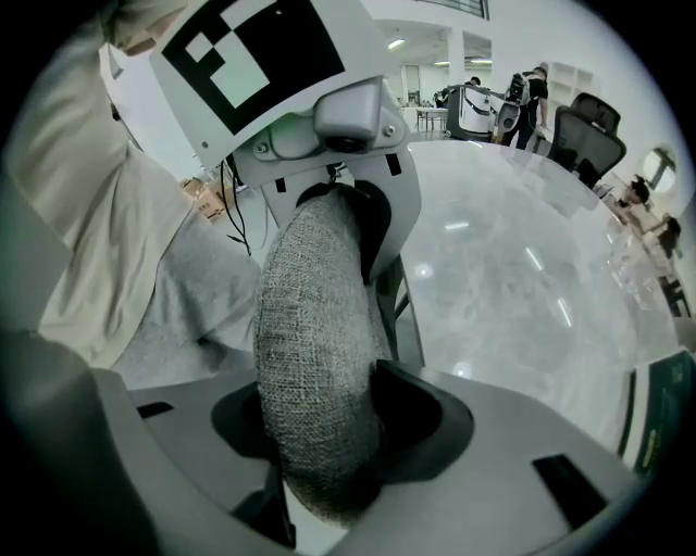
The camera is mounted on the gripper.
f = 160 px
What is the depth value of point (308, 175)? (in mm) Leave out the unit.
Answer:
92
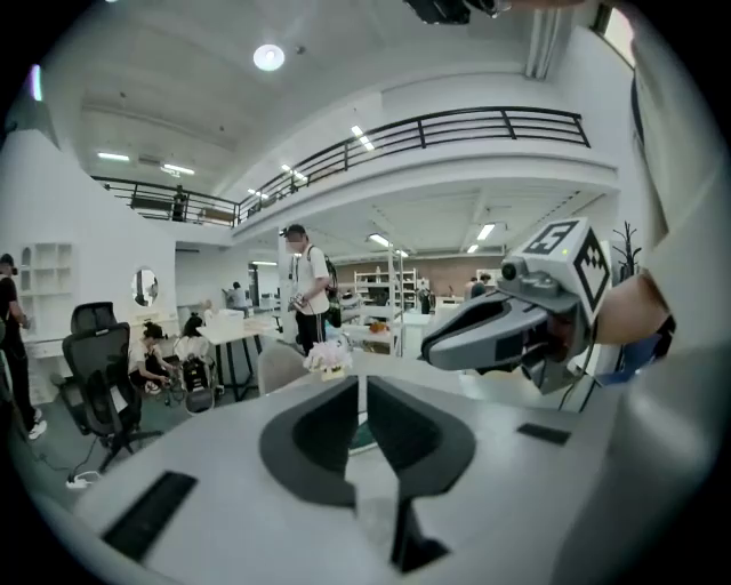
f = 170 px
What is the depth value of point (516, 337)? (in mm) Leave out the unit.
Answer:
99
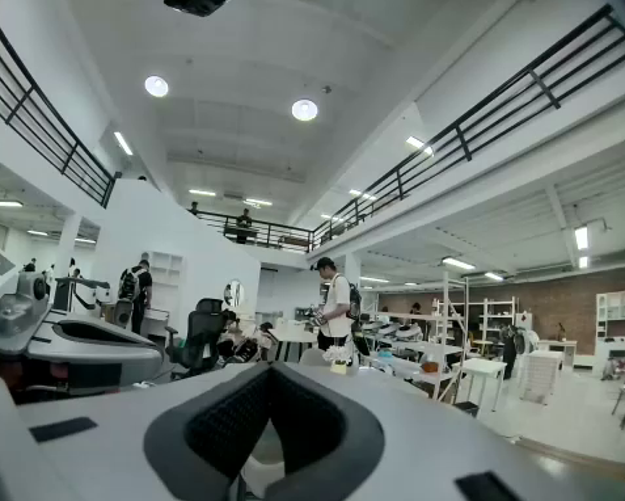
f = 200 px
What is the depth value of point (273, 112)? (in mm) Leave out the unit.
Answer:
4594
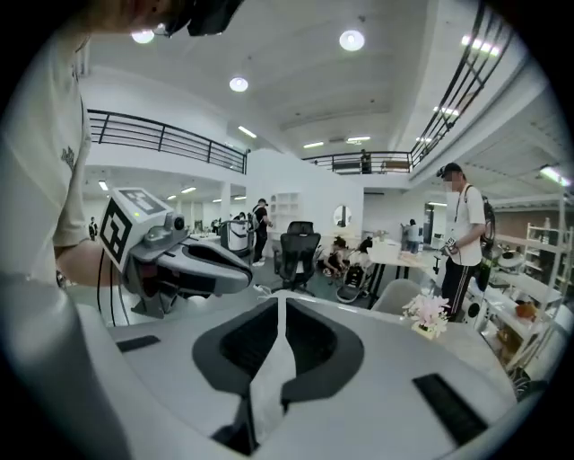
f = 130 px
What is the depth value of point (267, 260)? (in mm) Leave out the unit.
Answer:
3760
